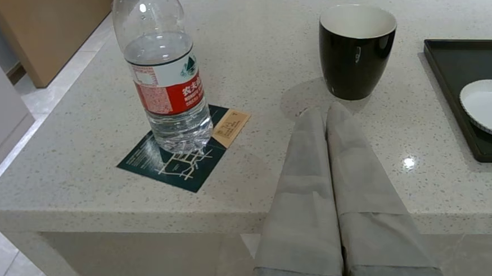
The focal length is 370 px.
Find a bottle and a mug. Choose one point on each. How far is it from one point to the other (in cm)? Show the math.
Bottle: pixel (153, 40), depth: about 31.2 cm
Mug: pixel (359, 26), depth: about 47.8 cm
Difference in the image plane: about 21.5 cm
Depth difference = 47.8 - 31.2 = 16.6 cm
Straight-line distance = sqrt(difference in the image plane^2 + depth difference^2) = sqrt(21.5^2 + 16.6^2) = 27.2 cm
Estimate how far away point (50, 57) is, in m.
2.087
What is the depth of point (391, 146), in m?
0.418
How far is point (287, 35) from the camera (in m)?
0.616
